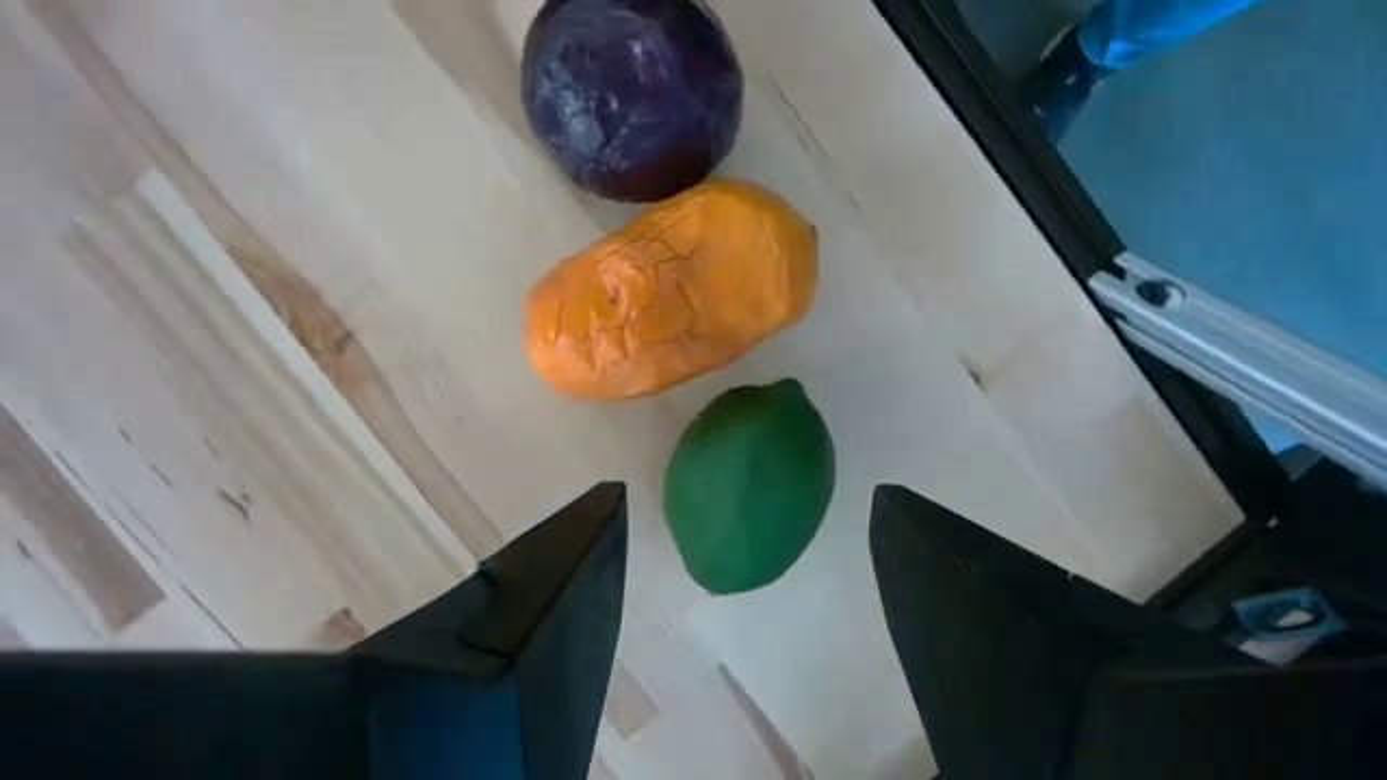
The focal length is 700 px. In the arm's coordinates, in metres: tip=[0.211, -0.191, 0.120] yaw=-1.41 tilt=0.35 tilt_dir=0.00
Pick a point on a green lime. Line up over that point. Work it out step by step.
Green lime: at (746, 486)
Spot straight below the gripper: (716, 463)
Error right in the picture ≈ 0.008 m
Error up in the picture ≈ -0.006 m
Picture right, in the arm's axes = (cos(yaw), sin(yaw)) = (cos(-1.41), sin(-1.41)) = (0.160, -0.987)
Picture up, in the arm's axes = (-sin(yaw), cos(yaw)) = (0.987, 0.160)
Move = error right × picture right + error up × picture up = 0.008 × (0.160, -0.987) + (-0.006) × (0.987, 0.160) = (-0.005, -0.009) m
Goal = tip + move = (0.211, -0.191) + (-0.005, -0.009) = (0.206, -0.200) m
Distance to move = √((-0.005)² + (-0.009)²) = 0.010 m
Lined up before the move (within 0.02 m)? 0.010 < 0.02, so yes
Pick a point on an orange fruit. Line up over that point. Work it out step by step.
Orange fruit: at (666, 291)
Spot straight below the gripper: (716, 463)
Error right in the picture ≈ -0.015 m
Error up in the picture ≈ 0.047 m
Picture right, in the arm's axes = (cos(yaw), sin(yaw)) = (cos(-1.41), sin(-1.41)) = (0.160, -0.987)
Picture up, in the arm's axes = (-sin(yaw), cos(yaw)) = (0.987, 0.160)
Move = error right × picture right + error up × picture up = -0.015 × (0.160, -0.987) + 0.047 × (0.987, 0.160) = (0.044, 0.022) m
Goal = tip + move = (0.211, -0.191) + (0.044, 0.022) = (0.255, -0.169) m
Distance to move = √(0.044² + 0.022²) = 0.049 m
Lined up before the move (within 0.02 m)? 0.049 ≥ 0.02, so no
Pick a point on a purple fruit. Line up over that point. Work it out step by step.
Purple fruit: at (631, 92)
Spot straight below the gripper: (716, 463)
Error right in the picture ≈ -0.023 m
Error up in the picture ≈ 0.099 m
Picture right, in the arm's axes = (cos(yaw), sin(yaw)) = (cos(-1.41), sin(-1.41)) = (0.160, -0.987)
Picture up, in the arm's axes = (-sin(yaw), cos(yaw)) = (0.987, 0.160)
Move = error right × picture right + error up × picture up = -0.023 × (0.160, -0.987) + 0.099 × (0.987, 0.160) = (0.094, 0.039) m
Goal = tip + move = (0.211, -0.191) + (0.094, 0.039) = (0.305, -0.152) m
Distance to move = √(0.094² + 0.039²) = 0.102 m
Lined up before the move (within 0.02 m)? 0.102 ≥ 0.02, so no
